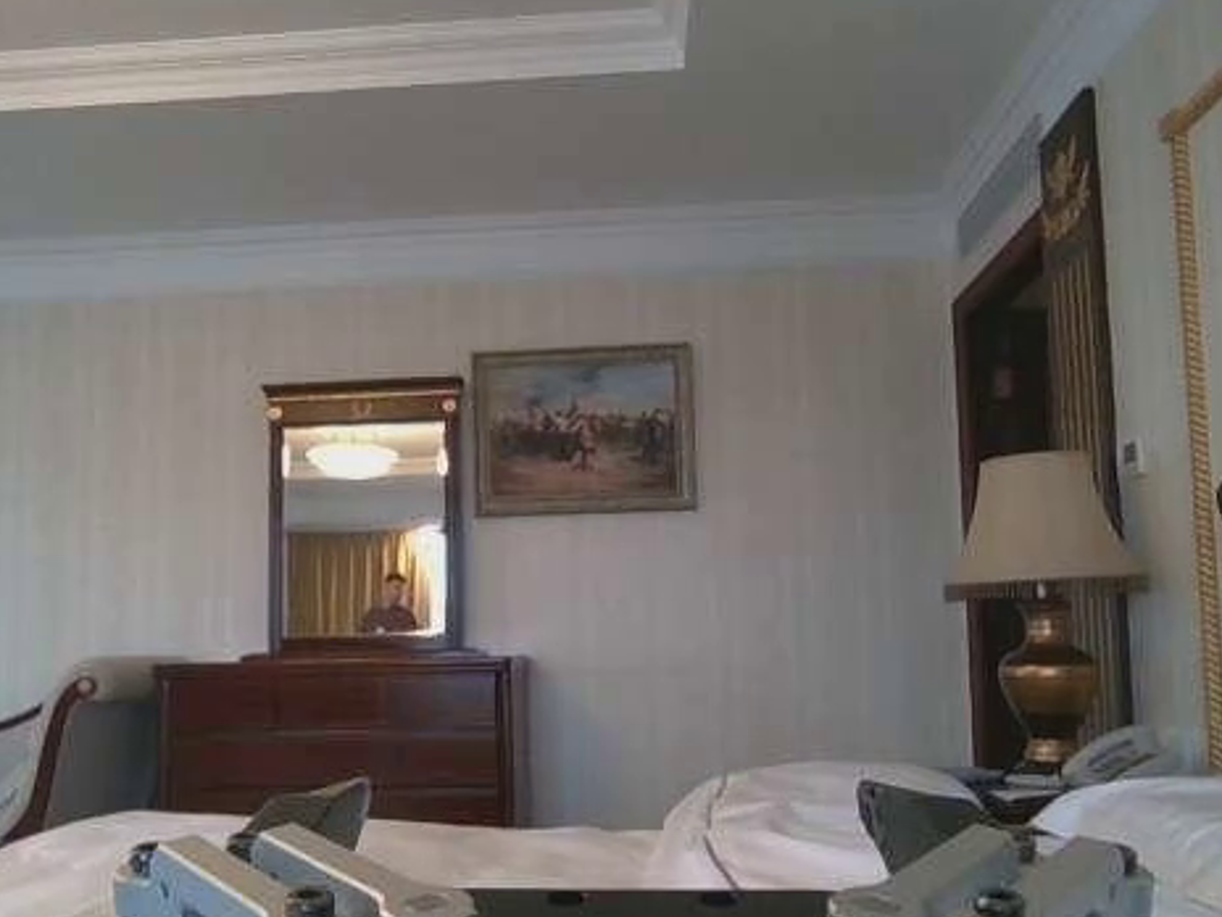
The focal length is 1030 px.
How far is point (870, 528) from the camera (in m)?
3.522
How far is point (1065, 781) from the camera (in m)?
1.993
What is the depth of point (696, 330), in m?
3.621
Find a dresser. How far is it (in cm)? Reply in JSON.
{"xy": [430, 725], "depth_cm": 314.0}
